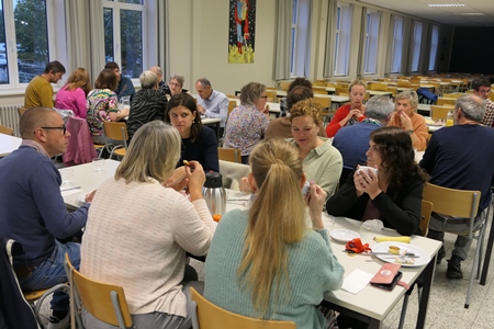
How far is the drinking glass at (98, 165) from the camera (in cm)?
314.8
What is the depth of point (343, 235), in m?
2.115
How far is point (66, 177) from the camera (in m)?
2.971
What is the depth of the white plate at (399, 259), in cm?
196.6
